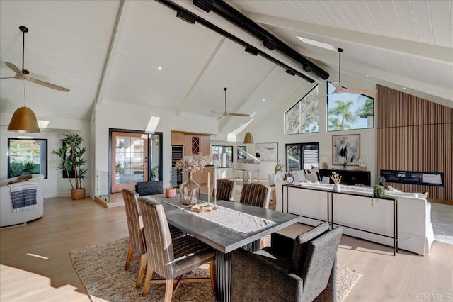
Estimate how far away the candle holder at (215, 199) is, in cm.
264.1
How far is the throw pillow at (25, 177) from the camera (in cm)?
536.5
